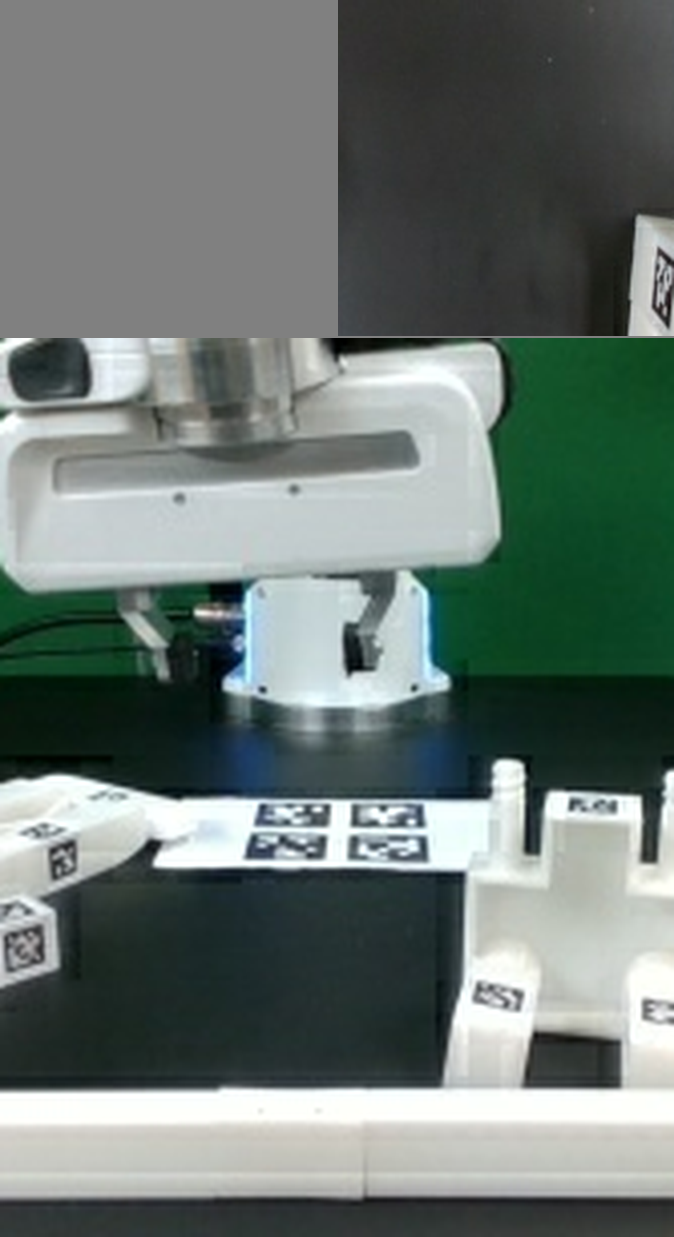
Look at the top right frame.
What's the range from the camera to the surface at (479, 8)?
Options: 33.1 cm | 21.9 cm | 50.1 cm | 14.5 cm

21.9 cm

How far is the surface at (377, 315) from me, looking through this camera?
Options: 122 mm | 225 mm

225 mm

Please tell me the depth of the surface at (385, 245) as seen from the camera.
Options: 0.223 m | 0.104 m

0.223 m

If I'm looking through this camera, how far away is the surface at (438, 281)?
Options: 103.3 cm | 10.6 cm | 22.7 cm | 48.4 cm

22.7 cm

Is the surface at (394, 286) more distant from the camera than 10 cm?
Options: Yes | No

Yes

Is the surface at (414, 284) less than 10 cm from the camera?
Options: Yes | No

No

